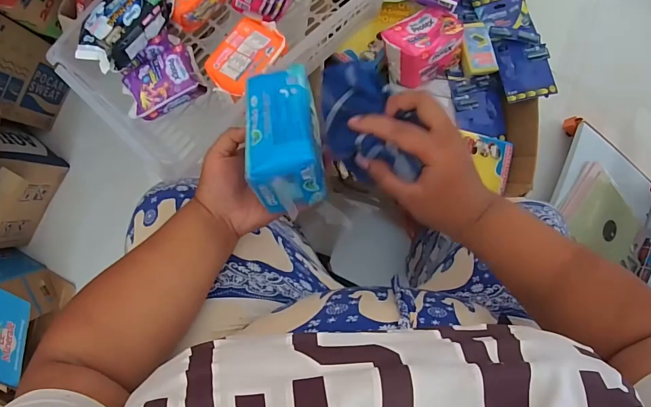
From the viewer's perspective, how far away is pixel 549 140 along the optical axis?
4.769 ft

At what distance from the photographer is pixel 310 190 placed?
0.385 metres

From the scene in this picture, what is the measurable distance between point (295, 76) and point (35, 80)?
813 millimetres

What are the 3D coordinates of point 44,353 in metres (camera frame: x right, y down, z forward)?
(-0.230, 0.114, 0.267)

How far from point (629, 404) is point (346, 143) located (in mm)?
282

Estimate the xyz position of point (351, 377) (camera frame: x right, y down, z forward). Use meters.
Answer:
(0.012, 0.075, 0.170)

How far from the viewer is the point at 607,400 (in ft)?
0.481

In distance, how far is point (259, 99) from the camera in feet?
1.289

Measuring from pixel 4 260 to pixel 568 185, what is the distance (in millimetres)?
1477

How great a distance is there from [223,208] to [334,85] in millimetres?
160

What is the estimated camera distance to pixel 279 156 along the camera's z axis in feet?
1.169

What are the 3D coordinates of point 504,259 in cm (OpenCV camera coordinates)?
(15.8, 4.4, 34.1)

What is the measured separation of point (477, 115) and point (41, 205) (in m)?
1.068

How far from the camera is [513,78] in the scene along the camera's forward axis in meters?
0.699

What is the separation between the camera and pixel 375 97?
0.342 metres

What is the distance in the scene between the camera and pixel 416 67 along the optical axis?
2.204 feet

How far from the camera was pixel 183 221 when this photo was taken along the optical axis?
0.383m
